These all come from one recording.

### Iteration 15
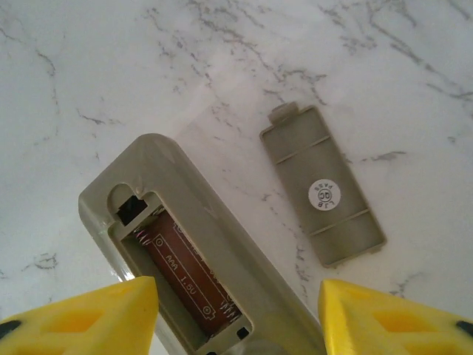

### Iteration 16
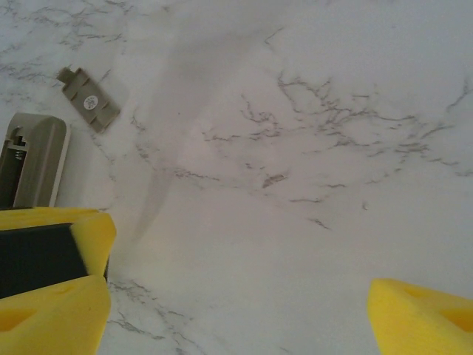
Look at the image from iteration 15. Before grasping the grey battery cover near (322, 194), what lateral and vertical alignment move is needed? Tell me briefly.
Approximately 3.0 cm to the right and 2.3 cm up.

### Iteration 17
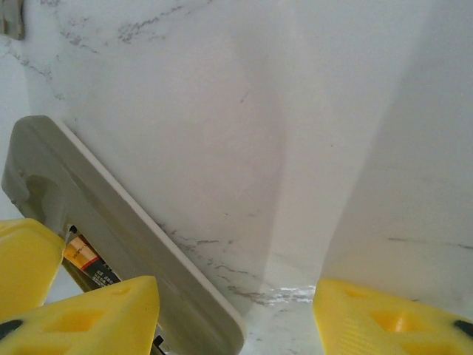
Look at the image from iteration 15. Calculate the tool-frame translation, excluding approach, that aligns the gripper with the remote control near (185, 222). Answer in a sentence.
The move is 1.8 cm to the left and 1.9 cm up.
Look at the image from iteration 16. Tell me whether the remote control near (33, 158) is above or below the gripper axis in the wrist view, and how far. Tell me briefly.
Just 0.4 cm up.
